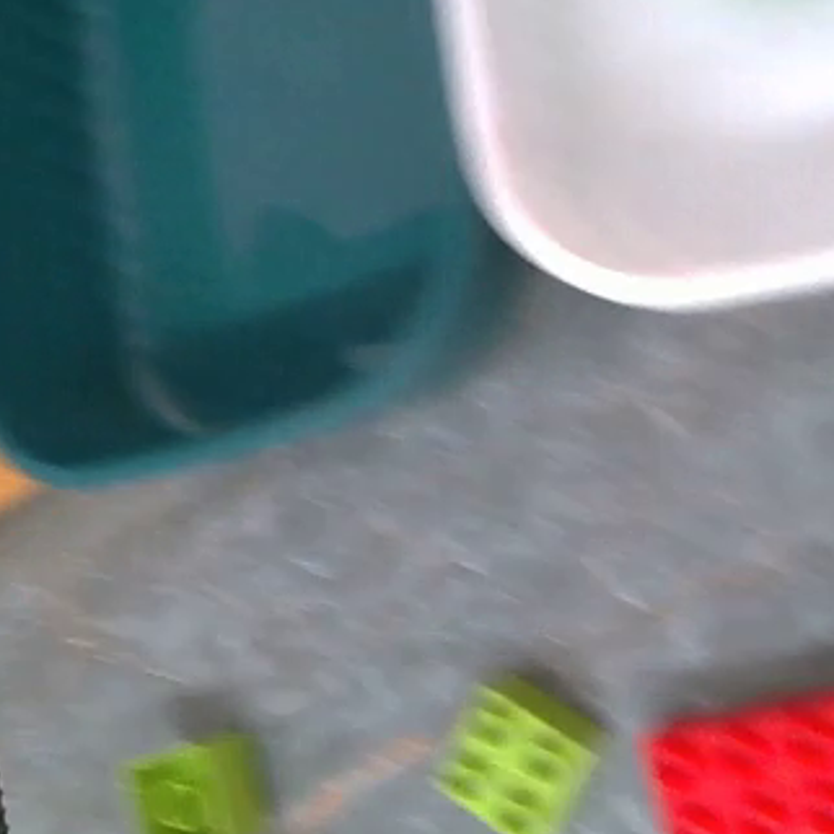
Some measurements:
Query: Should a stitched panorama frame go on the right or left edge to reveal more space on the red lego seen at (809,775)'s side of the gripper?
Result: Right
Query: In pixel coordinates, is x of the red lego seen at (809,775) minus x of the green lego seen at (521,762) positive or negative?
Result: Positive
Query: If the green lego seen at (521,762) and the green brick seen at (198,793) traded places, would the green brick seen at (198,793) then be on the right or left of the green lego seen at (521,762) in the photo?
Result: Right
